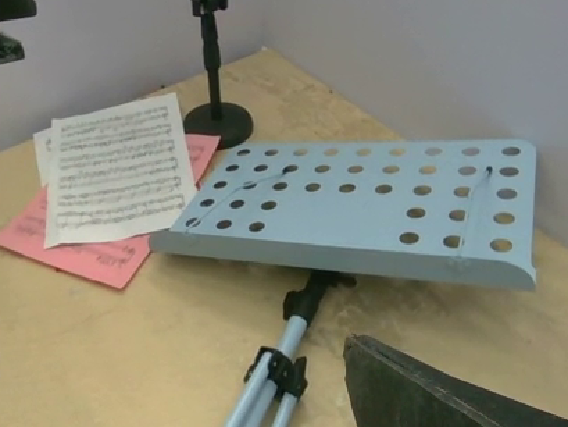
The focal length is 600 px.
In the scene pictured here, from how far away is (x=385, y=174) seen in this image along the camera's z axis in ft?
2.519

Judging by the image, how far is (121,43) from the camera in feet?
3.141

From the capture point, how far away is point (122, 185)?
0.836 m

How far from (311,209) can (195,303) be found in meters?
0.176

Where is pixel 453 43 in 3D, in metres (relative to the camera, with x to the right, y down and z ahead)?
(0.205, -0.211, 0.789)

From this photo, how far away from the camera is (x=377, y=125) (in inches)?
37.28

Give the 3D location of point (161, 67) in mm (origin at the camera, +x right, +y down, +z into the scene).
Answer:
(-215, -256, 1032)

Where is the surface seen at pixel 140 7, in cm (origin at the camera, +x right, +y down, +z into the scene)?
(-23.1, -33.2, 94.2)

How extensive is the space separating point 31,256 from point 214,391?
1.009 feet

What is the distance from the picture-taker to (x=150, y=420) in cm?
59.2

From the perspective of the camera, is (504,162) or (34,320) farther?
(504,162)

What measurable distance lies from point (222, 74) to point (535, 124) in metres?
0.525

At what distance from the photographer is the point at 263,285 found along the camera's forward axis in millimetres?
719

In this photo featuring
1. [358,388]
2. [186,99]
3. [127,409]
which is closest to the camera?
[358,388]

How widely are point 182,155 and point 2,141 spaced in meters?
0.314

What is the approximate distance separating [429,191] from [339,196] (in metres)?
0.100

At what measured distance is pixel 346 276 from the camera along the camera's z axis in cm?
73.0

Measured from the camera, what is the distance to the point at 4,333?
0.658 m

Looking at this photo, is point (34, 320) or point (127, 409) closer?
point (127, 409)

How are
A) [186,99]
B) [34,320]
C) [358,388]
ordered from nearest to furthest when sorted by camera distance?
[358,388] < [34,320] < [186,99]

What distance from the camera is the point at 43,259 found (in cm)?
73.4

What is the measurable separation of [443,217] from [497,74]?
0.201 metres
